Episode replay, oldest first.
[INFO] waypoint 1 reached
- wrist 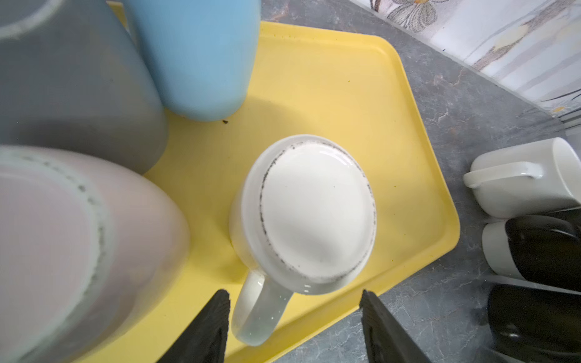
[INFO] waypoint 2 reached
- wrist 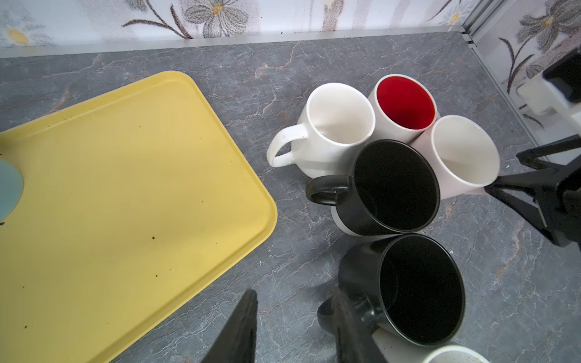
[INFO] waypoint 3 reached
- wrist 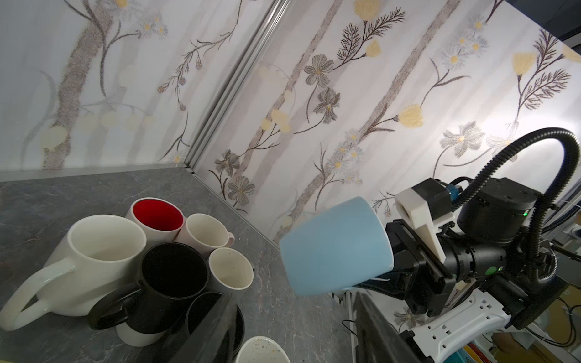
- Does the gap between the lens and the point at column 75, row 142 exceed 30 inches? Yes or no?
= No
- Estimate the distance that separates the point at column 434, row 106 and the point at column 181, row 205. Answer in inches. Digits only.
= 31.0
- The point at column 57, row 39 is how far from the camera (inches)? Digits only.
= 13.4
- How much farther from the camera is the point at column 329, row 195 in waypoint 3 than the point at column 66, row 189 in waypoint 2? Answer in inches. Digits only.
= 19.0
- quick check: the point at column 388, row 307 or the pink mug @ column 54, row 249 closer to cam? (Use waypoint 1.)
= pink mug @ column 54, row 249
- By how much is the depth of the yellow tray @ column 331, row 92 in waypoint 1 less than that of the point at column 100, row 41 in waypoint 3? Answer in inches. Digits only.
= 5.8
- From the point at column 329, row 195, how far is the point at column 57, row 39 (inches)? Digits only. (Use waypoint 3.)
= 27.0
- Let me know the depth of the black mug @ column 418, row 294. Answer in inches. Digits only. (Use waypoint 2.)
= 8.6
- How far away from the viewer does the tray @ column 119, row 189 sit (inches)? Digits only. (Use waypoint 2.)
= 10.1
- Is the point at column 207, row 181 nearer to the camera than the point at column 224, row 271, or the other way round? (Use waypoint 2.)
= point at column 224, row 271
